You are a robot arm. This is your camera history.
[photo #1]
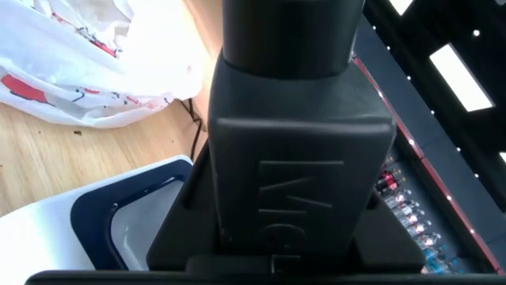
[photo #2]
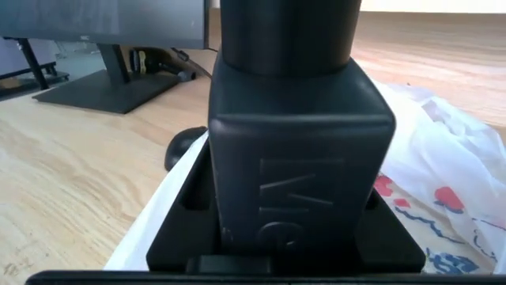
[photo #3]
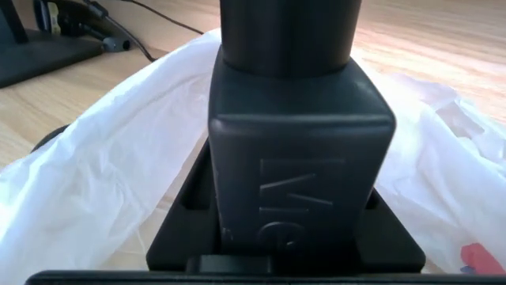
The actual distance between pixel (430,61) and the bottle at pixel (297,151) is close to 0.34m.
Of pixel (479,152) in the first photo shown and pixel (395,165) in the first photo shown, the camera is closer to pixel (395,165) in the first photo shown.
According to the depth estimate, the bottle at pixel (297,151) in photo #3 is 0.05m from the camera.
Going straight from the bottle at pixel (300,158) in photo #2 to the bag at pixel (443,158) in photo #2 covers 0.26m.
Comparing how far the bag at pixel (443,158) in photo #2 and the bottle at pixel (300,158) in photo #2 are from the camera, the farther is the bag.
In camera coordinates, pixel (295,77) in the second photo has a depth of 0.06m.
